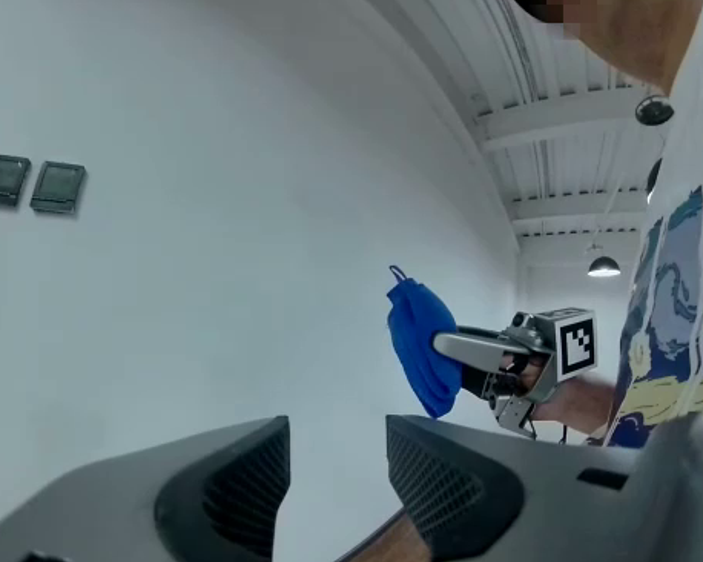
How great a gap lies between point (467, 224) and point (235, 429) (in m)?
1.87

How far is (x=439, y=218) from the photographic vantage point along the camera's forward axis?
125.1 cm

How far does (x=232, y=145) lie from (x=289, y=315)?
43.0cm

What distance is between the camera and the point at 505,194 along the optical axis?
3563 mm

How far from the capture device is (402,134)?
3.541 feet

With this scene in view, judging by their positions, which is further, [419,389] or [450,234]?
[450,234]

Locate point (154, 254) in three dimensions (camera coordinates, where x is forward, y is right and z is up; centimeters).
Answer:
(34.3, -35.8, 5.8)

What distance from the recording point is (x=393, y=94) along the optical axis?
1093 mm

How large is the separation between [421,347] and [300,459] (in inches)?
19.95

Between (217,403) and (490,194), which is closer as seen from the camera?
(217,403)

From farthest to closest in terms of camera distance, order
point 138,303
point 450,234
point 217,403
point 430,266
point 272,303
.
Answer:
point 450,234, point 430,266, point 272,303, point 217,403, point 138,303

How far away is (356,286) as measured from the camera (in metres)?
0.71

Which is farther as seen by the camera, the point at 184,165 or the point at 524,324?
the point at 184,165

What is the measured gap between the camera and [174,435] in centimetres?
31.0

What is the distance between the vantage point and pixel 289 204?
568mm

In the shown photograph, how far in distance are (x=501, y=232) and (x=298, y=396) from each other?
3.18 meters

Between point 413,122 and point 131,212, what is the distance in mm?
1411

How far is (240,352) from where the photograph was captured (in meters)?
0.43

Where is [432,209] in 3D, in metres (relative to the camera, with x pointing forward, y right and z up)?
(1.193, 0.427, 0.382)

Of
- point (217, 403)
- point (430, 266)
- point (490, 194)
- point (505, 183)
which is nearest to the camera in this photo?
point (217, 403)

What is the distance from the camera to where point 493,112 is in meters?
1.85

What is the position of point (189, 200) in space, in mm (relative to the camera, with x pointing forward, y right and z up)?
(398, -322, 170)

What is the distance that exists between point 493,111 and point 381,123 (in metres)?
1.80
